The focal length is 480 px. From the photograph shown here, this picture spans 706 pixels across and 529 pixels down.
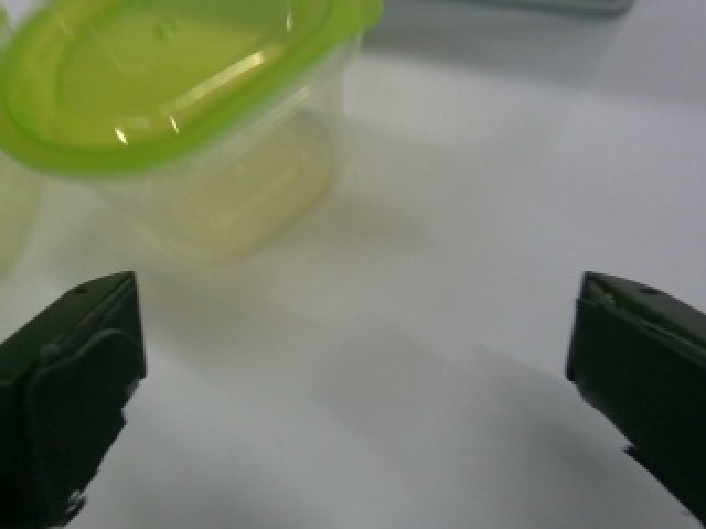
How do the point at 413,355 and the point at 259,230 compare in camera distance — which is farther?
the point at 259,230

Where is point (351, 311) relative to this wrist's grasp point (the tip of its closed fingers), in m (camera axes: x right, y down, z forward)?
(0.000, 0.007, 0.027)

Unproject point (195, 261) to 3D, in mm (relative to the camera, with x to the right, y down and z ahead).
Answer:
(-53, -1, 158)

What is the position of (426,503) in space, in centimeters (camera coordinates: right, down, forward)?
(1.7, 5.5, 11.2)

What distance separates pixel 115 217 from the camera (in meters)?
0.175

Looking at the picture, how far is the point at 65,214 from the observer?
0.181 meters

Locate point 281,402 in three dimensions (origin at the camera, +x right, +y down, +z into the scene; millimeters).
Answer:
(-20, 38, 130)

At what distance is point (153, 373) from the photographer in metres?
0.140

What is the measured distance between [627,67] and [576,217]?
0.065m

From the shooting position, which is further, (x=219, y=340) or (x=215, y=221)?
(x=215, y=221)

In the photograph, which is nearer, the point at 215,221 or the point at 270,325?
the point at 270,325

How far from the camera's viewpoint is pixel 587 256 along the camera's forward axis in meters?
0.136

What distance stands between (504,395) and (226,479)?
7.4cm

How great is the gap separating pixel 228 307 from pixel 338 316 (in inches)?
1.40

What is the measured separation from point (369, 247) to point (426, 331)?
32mm

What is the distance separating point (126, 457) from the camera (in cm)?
12.9

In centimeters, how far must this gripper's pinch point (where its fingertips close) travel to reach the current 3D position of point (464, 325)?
3.8

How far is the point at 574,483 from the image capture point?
0.110m

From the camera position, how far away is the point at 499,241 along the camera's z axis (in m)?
0.143

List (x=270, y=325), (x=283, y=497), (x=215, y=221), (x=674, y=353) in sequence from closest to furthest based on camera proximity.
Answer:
1. (x=674, y=353)
2. (x=283, y=497)
3. (x=270, y=325)
4. (x=215, y=221)

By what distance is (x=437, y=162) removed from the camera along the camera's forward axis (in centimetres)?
16.2

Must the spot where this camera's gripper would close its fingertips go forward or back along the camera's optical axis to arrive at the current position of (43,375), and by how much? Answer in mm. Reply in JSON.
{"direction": "back", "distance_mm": 54}

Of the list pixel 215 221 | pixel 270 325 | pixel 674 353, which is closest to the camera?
pixel 674 353

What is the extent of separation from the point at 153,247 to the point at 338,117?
83 mm

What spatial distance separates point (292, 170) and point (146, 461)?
0.342 feet

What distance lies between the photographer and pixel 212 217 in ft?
0.545

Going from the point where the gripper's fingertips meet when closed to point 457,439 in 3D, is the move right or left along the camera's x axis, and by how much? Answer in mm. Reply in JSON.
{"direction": "right", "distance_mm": 26}
